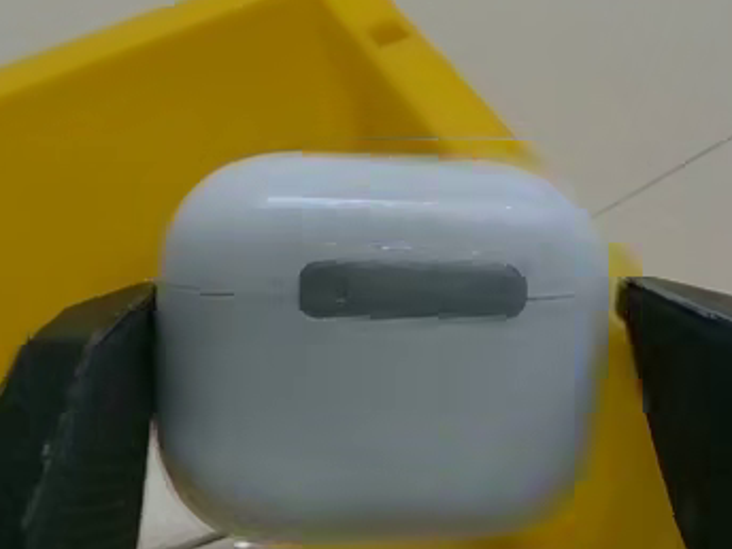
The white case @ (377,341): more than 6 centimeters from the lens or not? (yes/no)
yes
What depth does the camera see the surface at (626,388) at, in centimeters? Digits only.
10.2
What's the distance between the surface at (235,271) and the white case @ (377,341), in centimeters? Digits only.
1.6
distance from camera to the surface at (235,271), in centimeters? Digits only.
8.5
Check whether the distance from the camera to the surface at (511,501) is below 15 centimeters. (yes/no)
yes
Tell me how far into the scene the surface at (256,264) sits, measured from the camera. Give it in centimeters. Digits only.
8.5
